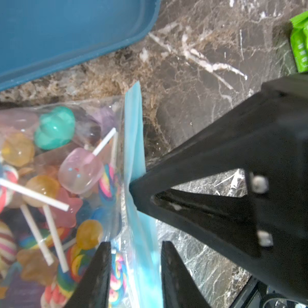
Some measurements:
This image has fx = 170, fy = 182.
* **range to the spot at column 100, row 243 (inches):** 3.7
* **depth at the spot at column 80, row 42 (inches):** 3.9
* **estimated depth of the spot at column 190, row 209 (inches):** 3.7
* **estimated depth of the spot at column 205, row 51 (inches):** 6.2
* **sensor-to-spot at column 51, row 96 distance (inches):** 3.8
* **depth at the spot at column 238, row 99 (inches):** 7.2
